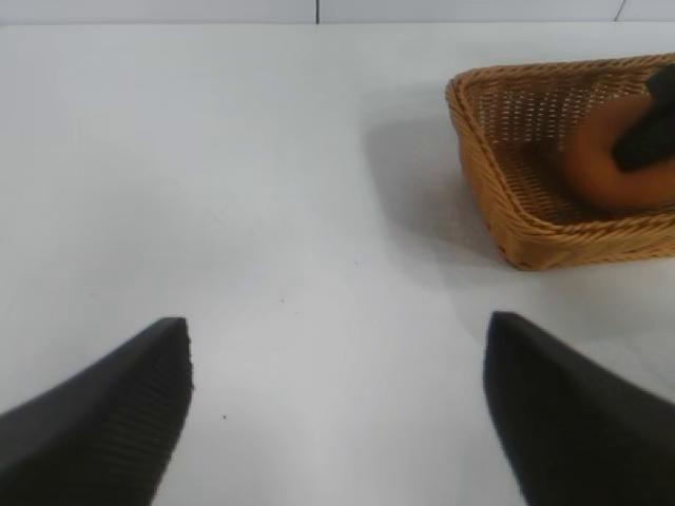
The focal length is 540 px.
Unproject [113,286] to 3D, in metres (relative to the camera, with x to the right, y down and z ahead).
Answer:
(-0.176, 0.036, 0.418)

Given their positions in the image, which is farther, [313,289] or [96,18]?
[96,18]

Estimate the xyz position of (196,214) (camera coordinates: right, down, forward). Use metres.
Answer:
(-0.126, -0.021, 0.468)

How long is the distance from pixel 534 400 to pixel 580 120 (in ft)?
1.593

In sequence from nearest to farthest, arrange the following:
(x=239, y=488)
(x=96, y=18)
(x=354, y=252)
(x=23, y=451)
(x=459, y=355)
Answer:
(x=23, y=451) → (x=239, y=488) → (x=459, y=355) → (x=354, y=252) → (x=96, y=18)

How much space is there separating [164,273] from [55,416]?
364 mm

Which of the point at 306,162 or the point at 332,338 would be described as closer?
the point at 332,338

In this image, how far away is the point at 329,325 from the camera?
40.5 cm

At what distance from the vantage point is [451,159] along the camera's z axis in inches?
20.87

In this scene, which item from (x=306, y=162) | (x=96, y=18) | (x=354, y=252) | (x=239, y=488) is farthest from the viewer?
(x=96, y=18)

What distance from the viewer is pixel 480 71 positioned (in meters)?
0.476

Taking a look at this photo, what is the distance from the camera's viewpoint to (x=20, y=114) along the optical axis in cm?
53.9

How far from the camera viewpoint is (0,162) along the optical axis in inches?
19.48

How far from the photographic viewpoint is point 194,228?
458 millimetres

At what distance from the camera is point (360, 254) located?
17.72 inches

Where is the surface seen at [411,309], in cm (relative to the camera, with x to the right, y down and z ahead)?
(5.2, 5.4, 41.8)

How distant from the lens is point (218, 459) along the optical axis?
13.37 inches

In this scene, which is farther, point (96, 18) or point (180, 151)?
point (96, 18)

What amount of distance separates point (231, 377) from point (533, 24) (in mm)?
586

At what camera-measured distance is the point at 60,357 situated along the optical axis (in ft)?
1.238

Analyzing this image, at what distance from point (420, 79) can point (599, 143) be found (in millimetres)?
224

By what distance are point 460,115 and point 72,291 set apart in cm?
33.1

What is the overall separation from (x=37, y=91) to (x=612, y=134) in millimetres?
549
